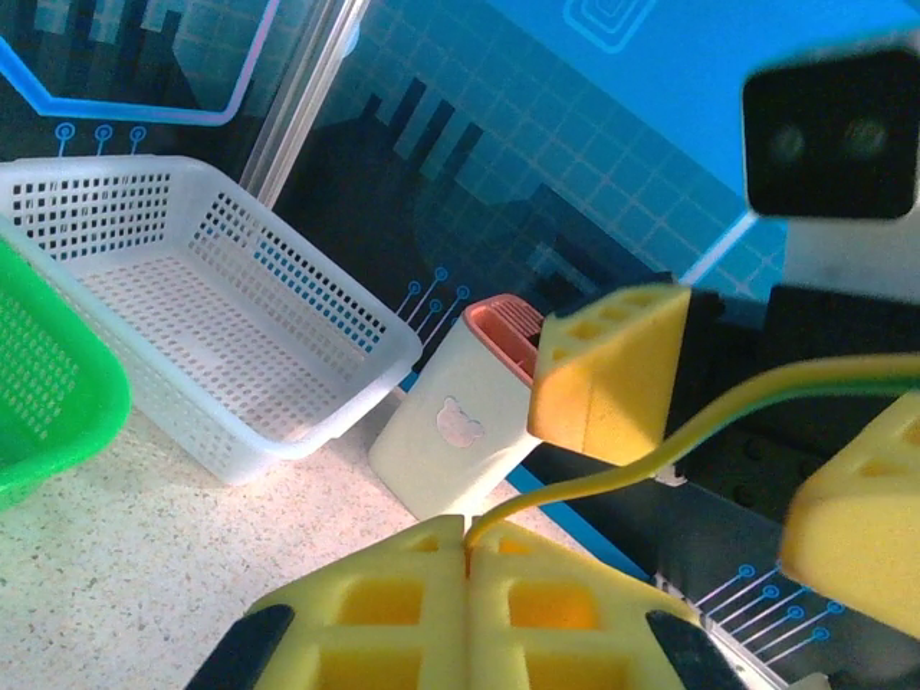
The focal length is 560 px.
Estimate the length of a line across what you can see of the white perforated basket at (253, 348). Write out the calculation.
Actual span ≈ 35.5 cm
Edges: (39, 159), (344, 430)
Span in the image = √((344 − 39)² + (430 − 159)²) = 408 px
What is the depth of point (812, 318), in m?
0.148
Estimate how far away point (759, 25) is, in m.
0.509
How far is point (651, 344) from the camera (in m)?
0.153
